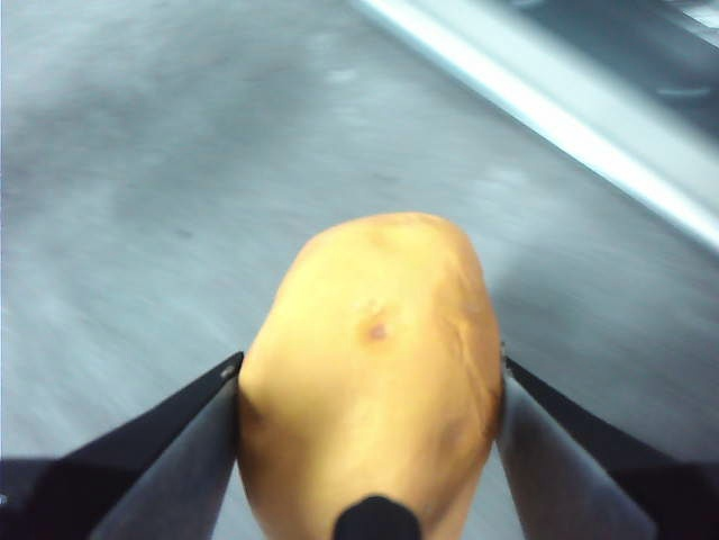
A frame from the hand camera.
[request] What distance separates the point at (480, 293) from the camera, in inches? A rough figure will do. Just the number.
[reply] 5
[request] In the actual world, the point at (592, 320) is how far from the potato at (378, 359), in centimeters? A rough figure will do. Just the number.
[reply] 19
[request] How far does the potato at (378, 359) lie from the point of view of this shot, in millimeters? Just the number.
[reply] 98
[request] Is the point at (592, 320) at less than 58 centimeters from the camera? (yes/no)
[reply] Yes.
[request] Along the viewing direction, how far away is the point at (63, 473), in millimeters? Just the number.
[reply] 61
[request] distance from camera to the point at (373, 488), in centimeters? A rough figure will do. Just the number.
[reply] 9
